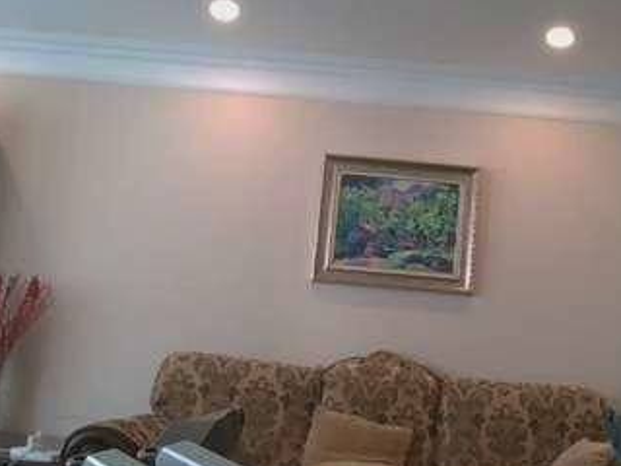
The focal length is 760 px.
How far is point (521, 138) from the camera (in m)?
3.894
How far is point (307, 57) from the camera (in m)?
3.901
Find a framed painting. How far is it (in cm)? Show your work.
Pixel: (400, 222)
Endpoints: (320, 218), (477, 231)
Apparent size = √((477 − 320)² + (231 − 218)²) = 158 px
Physical size ≈ 78.1 cm
Distance from the camera = focal length × physical size / apparent size = 760 × 78.1 / 158 = 375.7 cm
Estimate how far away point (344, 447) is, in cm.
319.5
